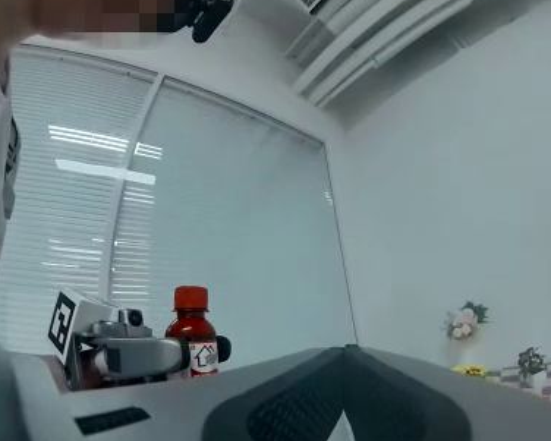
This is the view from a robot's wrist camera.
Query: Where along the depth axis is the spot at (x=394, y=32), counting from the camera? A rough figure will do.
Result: Roughly 0.99 m from the viewpoint.
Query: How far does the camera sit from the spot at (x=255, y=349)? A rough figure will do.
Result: Depth: 0.79 m.
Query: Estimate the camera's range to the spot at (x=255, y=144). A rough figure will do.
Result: It's roughly 1.18 m from the lens.
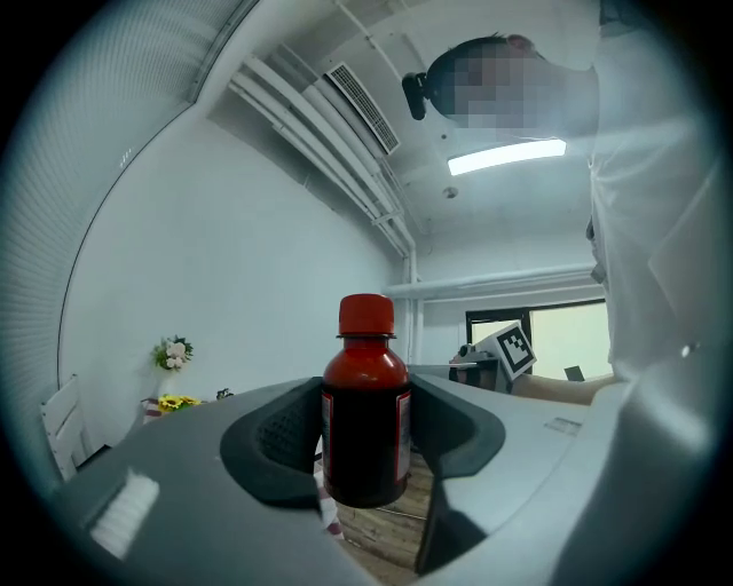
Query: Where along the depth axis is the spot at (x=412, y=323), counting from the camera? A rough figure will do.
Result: Roughly 2.48 m from the viewpoint.
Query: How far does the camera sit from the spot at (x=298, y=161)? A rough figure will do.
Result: Depth: 1.40 m.
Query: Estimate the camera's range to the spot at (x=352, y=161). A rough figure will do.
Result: It's roughly 1.31 m from the lens.
